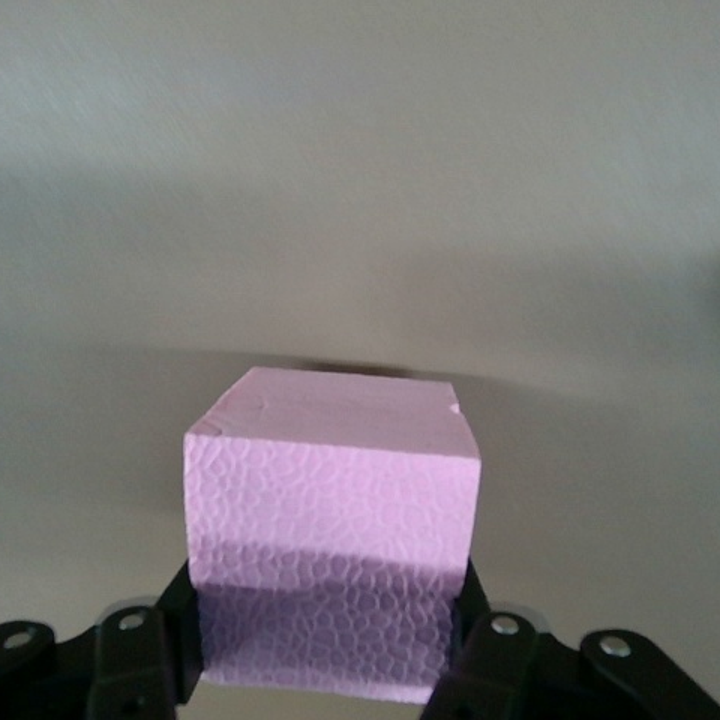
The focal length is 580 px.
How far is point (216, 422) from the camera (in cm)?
12.2
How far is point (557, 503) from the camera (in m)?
0.203
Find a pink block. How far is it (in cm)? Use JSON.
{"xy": [332, 480], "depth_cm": 11.4}
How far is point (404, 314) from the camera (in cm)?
18.8
